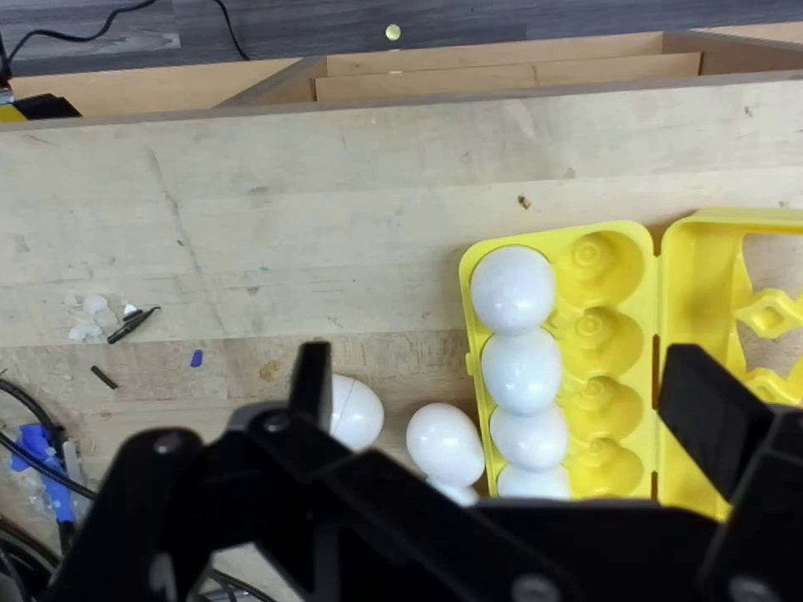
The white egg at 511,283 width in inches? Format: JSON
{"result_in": 1.7}
